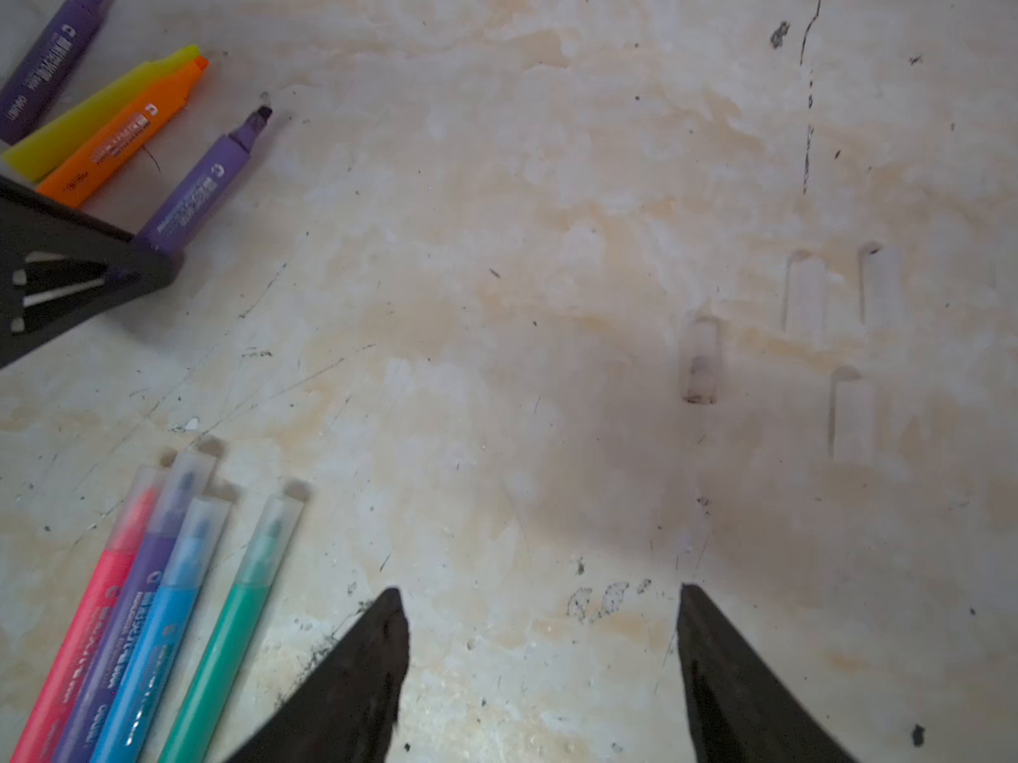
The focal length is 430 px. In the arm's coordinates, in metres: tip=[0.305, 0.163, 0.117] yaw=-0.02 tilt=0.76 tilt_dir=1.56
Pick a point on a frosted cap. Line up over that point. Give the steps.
Frosted cap: at (192, 465)
Where the gripper would land: (547, 564)
Offset right in the image: about -0.171 m
Offset up in the image: about 0.041 m
Image right, in the arm's axes = (cos(yaw), sin(yaw)) = (cos(-0.02), sin(-0.02)) = (1.000, -0.020)
Image up, in the arm's axes = (-sin(yaw), cos(yaw)) = (0.020, 1.000)
Move = offset right * image right + offset up * image up = -0.171 * (1.000, -0.020) + 0.041 * (0.020, 1.000) = (-0.170, 0.044) m
New position = tip + move = (0.305, 0.163) + (-0.170, 0.044) = (0.135, 0.207) m
Distance to move = sqrt((-0.170)^2 + 0.044^2) = 0.176 m
Already lined up (within 0.02 m)? 0.176 >= 0.02, so no
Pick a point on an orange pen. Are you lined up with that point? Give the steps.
Orange pen: at (120, 138)
Where the gripper would land: (547, 564)
Offset right in the image: about -0.249 m
Offset up in the image: about 0.214 m
Image right, in the arm's axes = (cos(yaw), sin(yaw)) = (cos(-0.02), sin(-0.02)) = (1.000, -0.020)
Image up, in the arm's axes = (-sin(yaw), cos(yaw)) = (0.020, 1.000)
Move = offset right * image right + offset up * image up = -0.249 * (1.000, -0.020) + 0.214 * (0.020, 1.000) = (-0.245, 0.219) m
New position = tip + move = (0.305, 0.163) + (-0.245, 0.219) = (0.060, 0.382) m
Distance to move = sqrt((-0.245)^2 + 0.219^2) = 0.329 m
Lined up (within 0.02 m)? 0.329 >= 0.02, so no
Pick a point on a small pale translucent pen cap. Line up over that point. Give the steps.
Small pale translucent pen cap: at (128, 531)
Where the gripper would land: (547, 564)
Offset right in the image: about -0.192 m
Offset up in the image: about 0.013 m
Image right, in the arm's axes = (cos(yaw), sin(yaw)) = (cos(-0.02), sin(-0.02)) = (1.000, -0.020)
Image up, in the arm's axes = (-sin(yaw), cos(yaw)) = (0.020, 1.000)
Move = offset right * image right + offset up * image up = -0.192 * (1.000, -0.020) + 0.013 * (0.020, 1.000) = (-0.192, 0.017) m
New position = tip + move = (0.305, 0.163) + (-0.192, 0.017) = (0.113, 0.180) m
Distance to move = sqrt((-0.192)^2 + 0.017^2) = 0.193 m
Already lined up (within 0.02 m)? 0.193 >= 0.02, so no
